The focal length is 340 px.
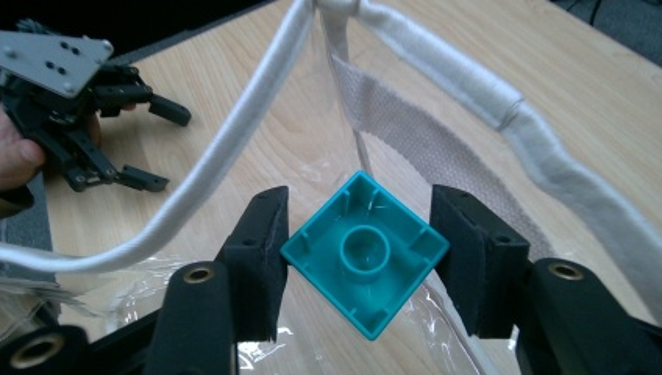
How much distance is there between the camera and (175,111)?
1.129 ft

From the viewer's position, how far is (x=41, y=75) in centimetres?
23.7

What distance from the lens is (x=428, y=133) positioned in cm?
14.1

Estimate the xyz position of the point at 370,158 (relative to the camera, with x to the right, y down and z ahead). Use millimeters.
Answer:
(38, -28, 322)

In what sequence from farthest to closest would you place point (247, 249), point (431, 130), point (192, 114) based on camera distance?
point (192, 114) → point (431, 130) → point (247, 249)

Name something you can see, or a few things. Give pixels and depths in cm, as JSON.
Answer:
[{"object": "hollow square block", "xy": [363, 252], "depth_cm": 9.1}]

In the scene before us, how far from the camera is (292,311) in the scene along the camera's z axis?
26.2cm

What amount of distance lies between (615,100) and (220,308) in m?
0.41

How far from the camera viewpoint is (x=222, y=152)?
0.09 m

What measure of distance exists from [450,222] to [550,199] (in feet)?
0.82

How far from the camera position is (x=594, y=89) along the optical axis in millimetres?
335

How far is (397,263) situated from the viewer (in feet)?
0.30

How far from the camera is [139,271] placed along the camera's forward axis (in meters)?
0.29

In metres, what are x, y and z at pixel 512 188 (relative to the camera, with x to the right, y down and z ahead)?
(0.158, 0.000, 0.292)

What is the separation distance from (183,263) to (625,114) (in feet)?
1.40

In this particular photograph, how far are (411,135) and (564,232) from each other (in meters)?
0.21

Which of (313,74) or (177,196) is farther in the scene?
(313,74)

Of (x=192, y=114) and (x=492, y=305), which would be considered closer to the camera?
(x=492, y=305)
